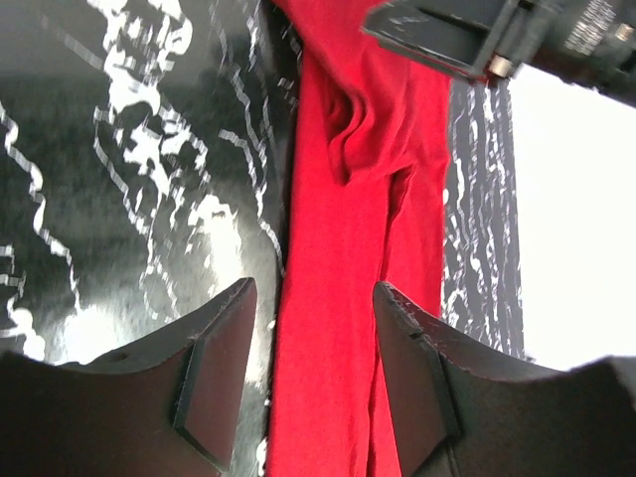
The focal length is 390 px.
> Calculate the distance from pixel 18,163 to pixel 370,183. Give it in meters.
approx. 0.264 m
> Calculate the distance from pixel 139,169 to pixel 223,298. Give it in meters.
approx. 0.144 m
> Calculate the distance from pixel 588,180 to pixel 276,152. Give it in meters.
approx. 0.576 m
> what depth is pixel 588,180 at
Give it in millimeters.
approx. 625 mm
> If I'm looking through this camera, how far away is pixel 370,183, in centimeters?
approx. 36.4 cm
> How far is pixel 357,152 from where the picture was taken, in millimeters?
approx. 339 mm
